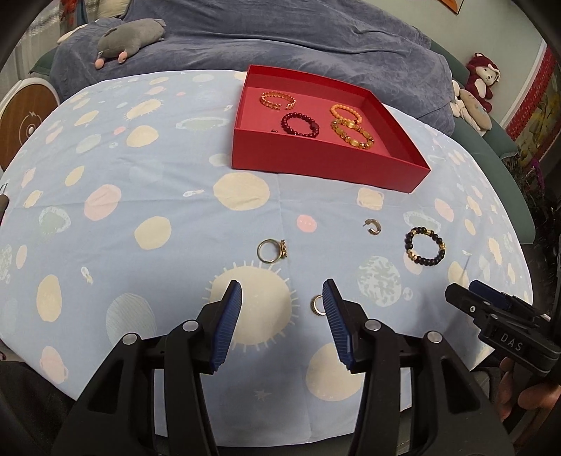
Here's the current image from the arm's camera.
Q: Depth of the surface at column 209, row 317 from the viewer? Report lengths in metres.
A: about 0.084 metres
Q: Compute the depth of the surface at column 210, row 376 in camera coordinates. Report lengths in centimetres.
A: about 11.5 centimetres
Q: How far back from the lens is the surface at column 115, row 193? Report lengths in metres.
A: about 0.171 metres
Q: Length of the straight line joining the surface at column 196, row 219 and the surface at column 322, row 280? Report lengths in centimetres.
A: about 11.8 centimetres
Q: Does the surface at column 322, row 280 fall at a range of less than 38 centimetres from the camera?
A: yep
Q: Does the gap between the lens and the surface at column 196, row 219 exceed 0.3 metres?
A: nope
